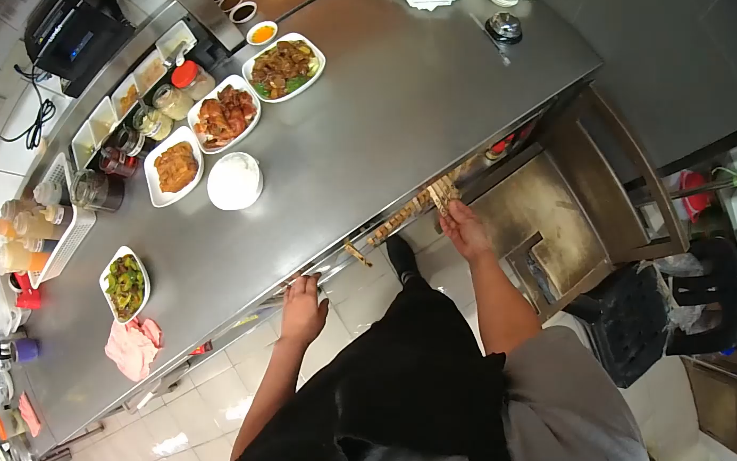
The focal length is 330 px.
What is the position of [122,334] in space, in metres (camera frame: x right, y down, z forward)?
(-0.561, 0.227, 0.567)

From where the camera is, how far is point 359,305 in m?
1.330

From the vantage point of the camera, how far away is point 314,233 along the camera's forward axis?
1.869ft

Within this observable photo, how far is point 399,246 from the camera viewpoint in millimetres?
1307

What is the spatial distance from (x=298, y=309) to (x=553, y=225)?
76.7cm

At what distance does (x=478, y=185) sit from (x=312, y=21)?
75.2cm

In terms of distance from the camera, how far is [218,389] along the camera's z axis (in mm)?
1328

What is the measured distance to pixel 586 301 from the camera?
2.814 ft

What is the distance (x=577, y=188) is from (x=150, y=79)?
1191 mm

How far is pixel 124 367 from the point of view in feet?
1.854

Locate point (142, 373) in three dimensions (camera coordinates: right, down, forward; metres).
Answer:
(-0.509, 0.316, 0.560)

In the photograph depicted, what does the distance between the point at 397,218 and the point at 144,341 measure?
0.601 meters

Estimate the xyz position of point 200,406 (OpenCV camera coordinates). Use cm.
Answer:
(-83.6, 88.1, 132.1)

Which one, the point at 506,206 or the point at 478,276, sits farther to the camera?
the point at 506,206

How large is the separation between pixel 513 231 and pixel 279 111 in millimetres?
705

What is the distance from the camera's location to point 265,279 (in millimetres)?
570

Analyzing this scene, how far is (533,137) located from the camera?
3.172 feet

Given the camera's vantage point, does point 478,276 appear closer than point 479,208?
Yes

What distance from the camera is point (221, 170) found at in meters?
0.534

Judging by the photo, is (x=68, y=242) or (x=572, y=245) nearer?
(x=68, y=242)

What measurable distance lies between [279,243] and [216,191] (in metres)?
0.150
